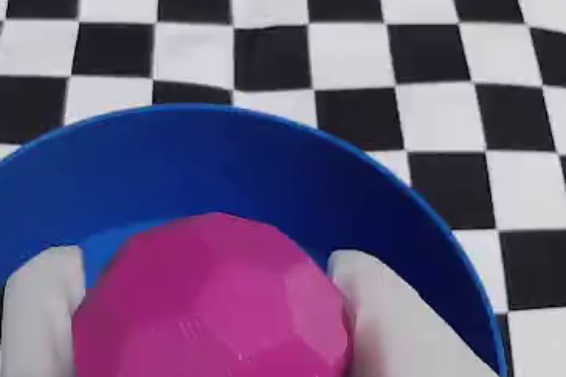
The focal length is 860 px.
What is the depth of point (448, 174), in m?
0.196
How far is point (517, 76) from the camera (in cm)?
21.4
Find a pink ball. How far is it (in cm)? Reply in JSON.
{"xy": [211, 337], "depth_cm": 9.2}
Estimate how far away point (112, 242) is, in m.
0.179
